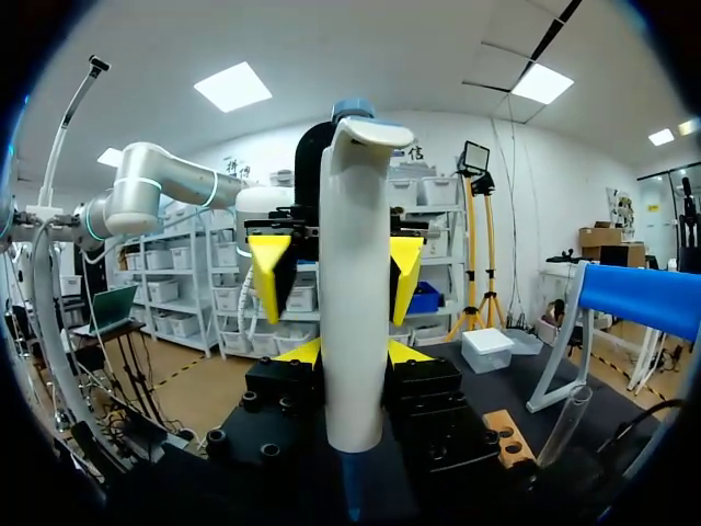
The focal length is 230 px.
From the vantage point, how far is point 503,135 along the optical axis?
213.2cm

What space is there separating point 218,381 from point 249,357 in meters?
0.538

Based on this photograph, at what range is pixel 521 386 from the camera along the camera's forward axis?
338mm

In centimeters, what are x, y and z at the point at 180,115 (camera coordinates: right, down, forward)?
(-191.7, -154.3, 161.8)

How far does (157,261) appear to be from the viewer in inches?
80.60

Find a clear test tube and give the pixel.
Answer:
[563,425]

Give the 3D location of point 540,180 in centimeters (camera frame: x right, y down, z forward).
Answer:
(234.6, -96.6, 210.7)

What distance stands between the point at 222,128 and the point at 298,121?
3.168ft

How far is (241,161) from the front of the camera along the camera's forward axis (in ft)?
8.053

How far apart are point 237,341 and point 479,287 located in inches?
98.59

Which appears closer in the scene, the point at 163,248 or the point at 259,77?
the point at 259,77

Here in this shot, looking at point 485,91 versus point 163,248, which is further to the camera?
point 163,248

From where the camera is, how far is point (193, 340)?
2.086 m

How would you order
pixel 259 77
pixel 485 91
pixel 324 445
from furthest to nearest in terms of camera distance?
pixel 485 91
pixel 259 77
pixel 324 445

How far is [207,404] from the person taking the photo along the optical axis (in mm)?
1184

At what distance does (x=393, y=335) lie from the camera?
1864mm

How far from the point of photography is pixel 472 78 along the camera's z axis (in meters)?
1.498

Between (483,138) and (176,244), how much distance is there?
4175 millimetres
